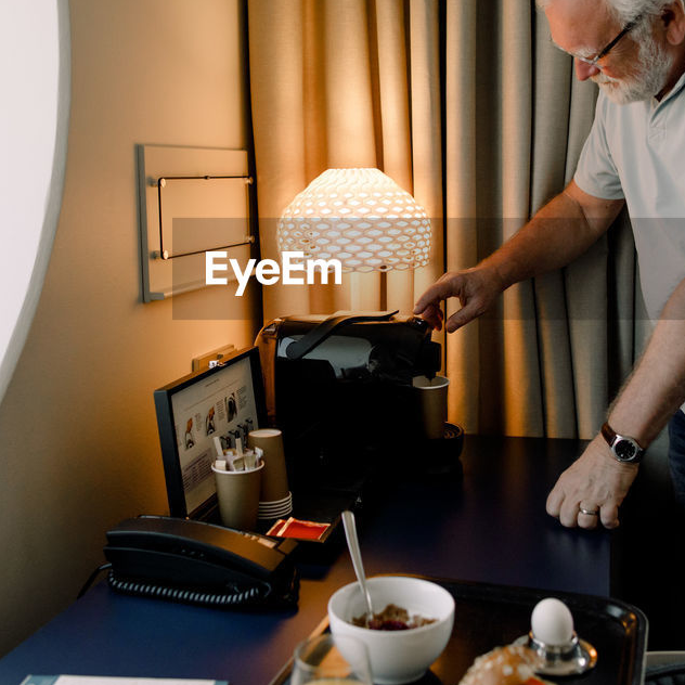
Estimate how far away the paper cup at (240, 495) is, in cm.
128.3
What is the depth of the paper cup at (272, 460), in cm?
137.6
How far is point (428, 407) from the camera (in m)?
1.623
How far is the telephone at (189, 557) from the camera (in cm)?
113.4
